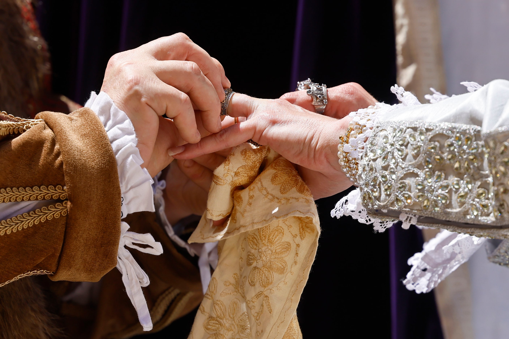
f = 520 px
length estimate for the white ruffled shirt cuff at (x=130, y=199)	0.219 metres.
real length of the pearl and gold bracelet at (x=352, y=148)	0.066 metres.
